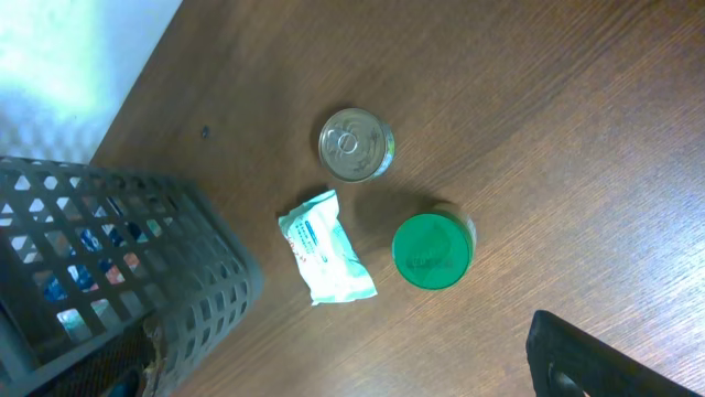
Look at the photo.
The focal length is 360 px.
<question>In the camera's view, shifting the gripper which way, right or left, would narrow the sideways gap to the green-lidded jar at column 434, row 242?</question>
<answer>right</answer>
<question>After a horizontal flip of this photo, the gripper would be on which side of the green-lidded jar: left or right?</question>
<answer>right</answer>
